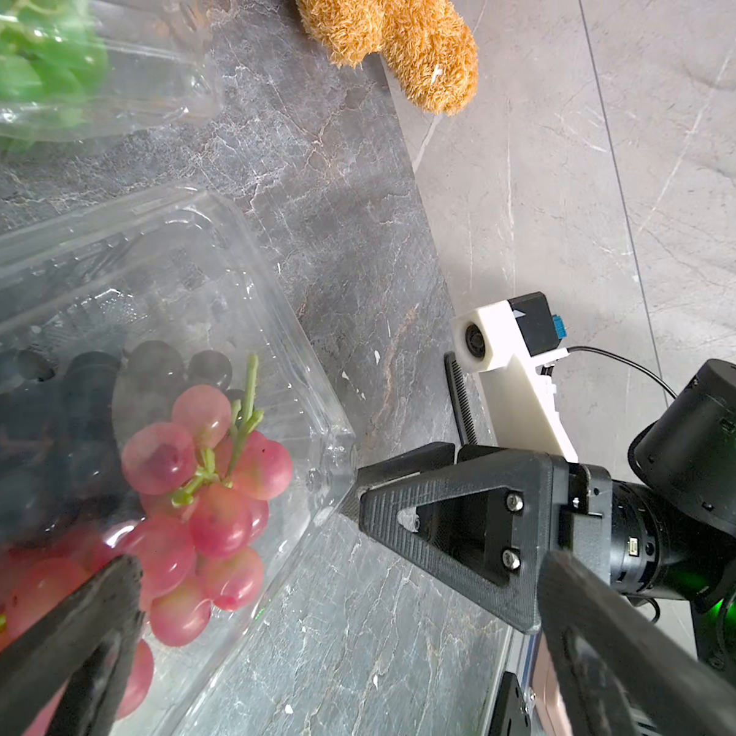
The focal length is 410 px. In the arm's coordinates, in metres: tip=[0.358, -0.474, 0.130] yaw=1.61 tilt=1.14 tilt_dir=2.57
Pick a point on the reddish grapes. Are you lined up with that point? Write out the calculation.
Reddish grapes: at (199, 511)
Where the gripper would land, going straight down: (188, 568)
Offset right in the image ≈ 0.002 m
Offset up in the image ≈ 0.016 m
Image right, in the arm's axes = (cos(yaw), sin(yaw)) = (cos(1.61), sin(1.61)) = (-0.039, 0.999)
Image up, in the arm's axes = (-sin(yaw), cos(yaw)) = (-0.999, -0.039)
Move = offset right * image right + offset up * image up = 0.002 * (-0.039, 0.999) + 0.016 * (-0.999, -0.039) = (-0.016, 0.001) m
New position = tip + move = (0.358, -0.474) + (-0.016, 0.001) = (0.342, -0.473) m
Length of the move = sqrt((-0.016)^2 + 0.001^2) = 0.016 m
Lined up (within 0.02 m)? 0.016 < 0.02, so yes
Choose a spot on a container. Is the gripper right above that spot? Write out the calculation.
Container: at (199, 267)
Where the gripper would land, going straight down: (188, 568)
Offset right in the image ≈ 0.013 m
Offset up in the image ≈ 0.127 m
Image right, in the arm's axes = (cos(yaw), sin(yaw)) = (cos(1.61), sin(1.61)) = (-0.039, 0.999)
Image up, in the arm's axes = (-sin(yaw), cos(yaw)) = (-0.999, -0.039)
Move = offset right * image right + offset up * image up = 0.013 * (-0.039, 0.999) + 0.127 * (-0.999, -0.039) = (-0.127, 0.008) m
New position = tip + move = (0.358, -0.474) + (-0.127, 0.008) = (0.231, -0.466) m
Length of the move = sqrt((-0.127)^2 + 0.008^2) = 0.127 m
Lined up (within 0.02 m)? 0.127 >= 0.02, so no
